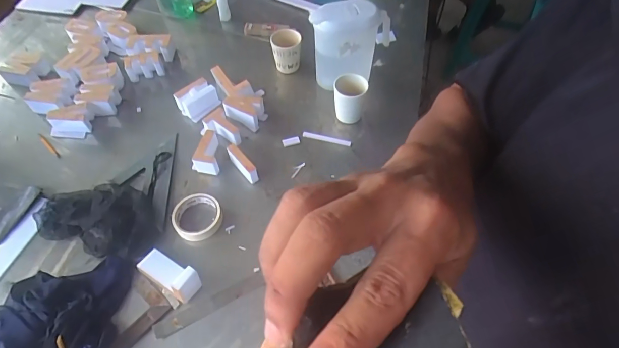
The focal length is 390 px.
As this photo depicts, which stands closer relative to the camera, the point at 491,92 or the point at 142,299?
the point at 491,92

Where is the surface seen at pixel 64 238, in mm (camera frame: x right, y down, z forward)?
(-472, 124, 743)

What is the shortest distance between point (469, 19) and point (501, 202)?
1.702 meters

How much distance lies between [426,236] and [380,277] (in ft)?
0.090

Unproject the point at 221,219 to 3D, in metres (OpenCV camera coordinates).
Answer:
(-0.167, 0.087, 0.734)

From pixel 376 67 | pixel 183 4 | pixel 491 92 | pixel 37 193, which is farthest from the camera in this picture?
pixel 183 4

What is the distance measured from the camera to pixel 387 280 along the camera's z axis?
0.153m

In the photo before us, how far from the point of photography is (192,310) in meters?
0.654

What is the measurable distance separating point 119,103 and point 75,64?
191 mm

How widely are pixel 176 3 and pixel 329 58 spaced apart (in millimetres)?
630

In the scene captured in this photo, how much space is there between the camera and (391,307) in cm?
14.8

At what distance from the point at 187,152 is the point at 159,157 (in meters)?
0.077

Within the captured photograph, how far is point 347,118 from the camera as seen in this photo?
2.920ft

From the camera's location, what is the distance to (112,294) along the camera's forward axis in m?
0.664

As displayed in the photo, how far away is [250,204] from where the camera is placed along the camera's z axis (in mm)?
775

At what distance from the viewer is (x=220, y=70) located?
938 millimetres

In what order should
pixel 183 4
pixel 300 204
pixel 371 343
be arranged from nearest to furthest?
pixel 371 343 < pixel 300 204 < pixel 183 4

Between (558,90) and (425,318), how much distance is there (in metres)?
0.202

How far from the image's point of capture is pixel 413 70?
1.041 metres

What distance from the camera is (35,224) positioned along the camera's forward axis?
74.8 centimetres

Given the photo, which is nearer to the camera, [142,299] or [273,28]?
[142,299]

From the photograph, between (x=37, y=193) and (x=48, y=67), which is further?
(x=48, y=67)

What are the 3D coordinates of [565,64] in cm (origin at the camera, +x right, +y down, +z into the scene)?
(17.1, -7.3, 26.0)
